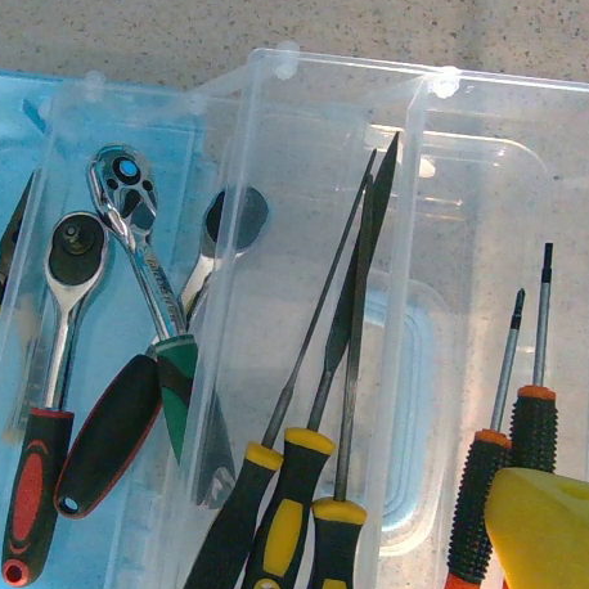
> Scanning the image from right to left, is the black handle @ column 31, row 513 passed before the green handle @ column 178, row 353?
no
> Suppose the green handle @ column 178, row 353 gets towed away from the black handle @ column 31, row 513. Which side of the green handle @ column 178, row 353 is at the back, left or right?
left
